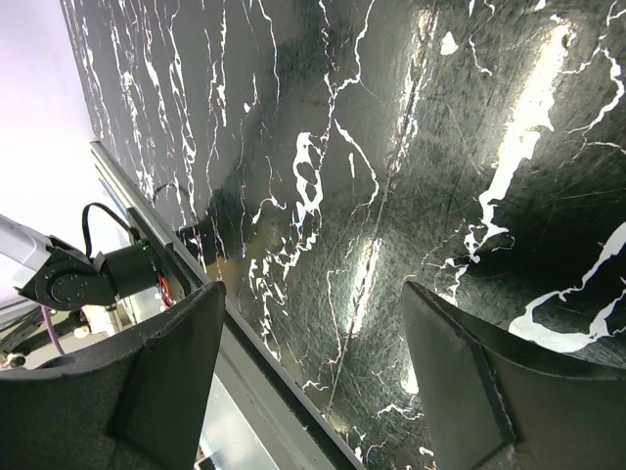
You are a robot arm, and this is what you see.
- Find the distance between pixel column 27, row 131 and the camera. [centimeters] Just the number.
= 60.3
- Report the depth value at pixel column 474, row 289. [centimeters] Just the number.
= 14.4
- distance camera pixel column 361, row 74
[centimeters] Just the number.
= 15.2
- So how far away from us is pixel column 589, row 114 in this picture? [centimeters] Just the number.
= 9.8
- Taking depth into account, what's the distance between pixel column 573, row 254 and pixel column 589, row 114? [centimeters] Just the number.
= 4.0
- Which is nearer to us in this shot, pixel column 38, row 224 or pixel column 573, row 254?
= pixel column 573, row 254
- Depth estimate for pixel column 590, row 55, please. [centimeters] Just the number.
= 9.4
